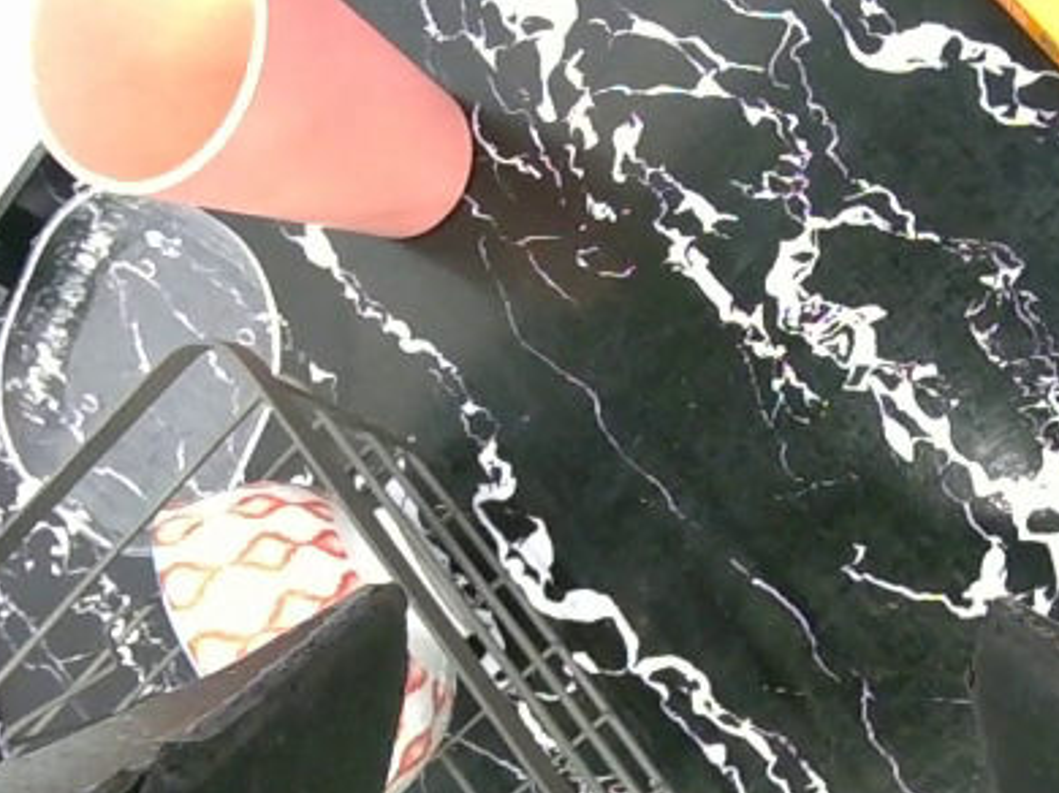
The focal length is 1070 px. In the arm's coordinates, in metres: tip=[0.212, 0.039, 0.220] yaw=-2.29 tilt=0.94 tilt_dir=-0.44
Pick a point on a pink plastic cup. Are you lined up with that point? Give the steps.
Pink plastic cup: at (207, 80)
Spot straight below the gripper: (918, 553)
Offset right in the picture ≈ -0.221 m
Offset up in the picture ≈ 0.161 m
Picture right, in the arm's axes = (cos(yaw), sin(yaw)) = (cos(-2.29), sin(-2.29)) = (-0.659, -0.752)
Picture up, in the arm's axes = (-sin(yaw), cos(yaw)) = (0.752, -0.659)
Move = offset right * picture right + offset up * picture up = -0.221 * (-0.659, -0.752) + 0.161 * (0.752, -0.659) = (0.267, 0.060) m
Goal = tip + move = (0.212, 0.039) + (0.267, 0.060) = (0.479, 0.099) m
Distance to move = sqrt(0.267^2 + 0.060^2) = 0.274 m
Lined up (within 0.02 m)? 0.274 >= 0.02, so no
